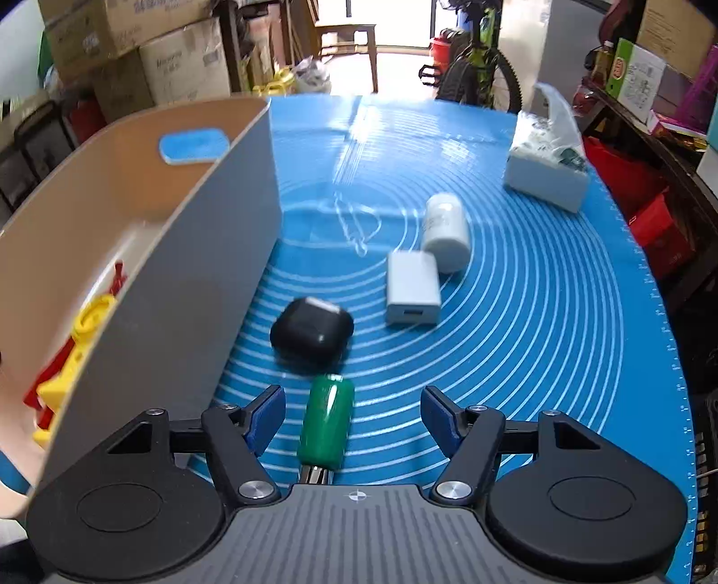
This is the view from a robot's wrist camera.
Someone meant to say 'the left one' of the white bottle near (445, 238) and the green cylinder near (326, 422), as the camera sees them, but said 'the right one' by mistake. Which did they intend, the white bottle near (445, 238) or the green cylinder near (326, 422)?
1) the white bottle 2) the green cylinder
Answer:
2
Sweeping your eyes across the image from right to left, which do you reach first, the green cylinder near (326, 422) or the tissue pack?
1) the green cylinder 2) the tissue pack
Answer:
2
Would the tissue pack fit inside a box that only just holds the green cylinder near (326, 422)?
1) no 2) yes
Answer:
1
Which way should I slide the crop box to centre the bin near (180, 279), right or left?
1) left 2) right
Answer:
1
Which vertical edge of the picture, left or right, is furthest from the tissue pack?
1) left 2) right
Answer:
1
